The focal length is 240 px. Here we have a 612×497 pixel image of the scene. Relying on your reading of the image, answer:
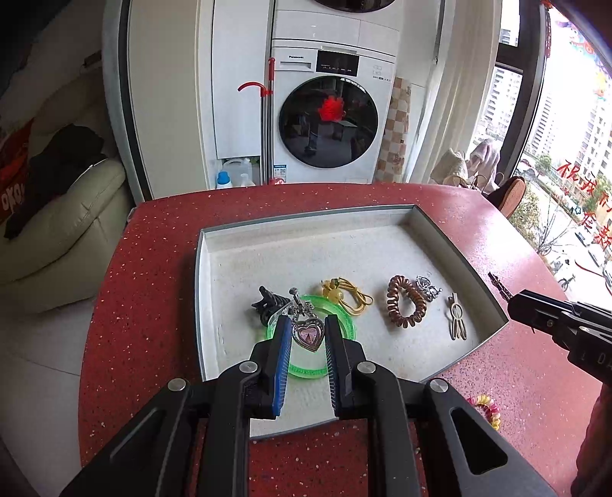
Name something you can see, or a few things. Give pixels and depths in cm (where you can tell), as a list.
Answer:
- cream sofa (57, 229)
- silver charm (427, 287): 24.3 cm
- yellow cord (346, 296)
- washing machine (329, 111): 95.4 cm
- silver heart pendant (308, 335): 12.8 cm
- brown spiral hair tie (406, 306)

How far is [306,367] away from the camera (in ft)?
0.595

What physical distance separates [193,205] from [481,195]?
0.640m

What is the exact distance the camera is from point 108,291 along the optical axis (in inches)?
8.35

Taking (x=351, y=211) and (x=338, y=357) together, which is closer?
(x=338, y=357)

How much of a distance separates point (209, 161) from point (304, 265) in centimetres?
82.5

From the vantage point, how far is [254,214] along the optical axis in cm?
32.9

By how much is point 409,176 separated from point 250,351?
1444mm

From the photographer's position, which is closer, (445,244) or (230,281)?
(230,281)

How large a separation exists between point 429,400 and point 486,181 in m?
0.982

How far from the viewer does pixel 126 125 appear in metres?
0.561

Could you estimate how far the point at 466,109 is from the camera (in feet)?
2.426

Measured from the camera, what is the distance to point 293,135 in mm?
1022

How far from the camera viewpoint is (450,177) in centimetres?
72.7

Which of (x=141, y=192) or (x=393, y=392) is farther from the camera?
(x=141, y=192)

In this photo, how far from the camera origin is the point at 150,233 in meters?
0.288

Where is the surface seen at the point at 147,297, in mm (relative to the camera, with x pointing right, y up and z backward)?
(-181, -40, -217)

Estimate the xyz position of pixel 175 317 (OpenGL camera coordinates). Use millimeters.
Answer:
(-134, -56, -206)
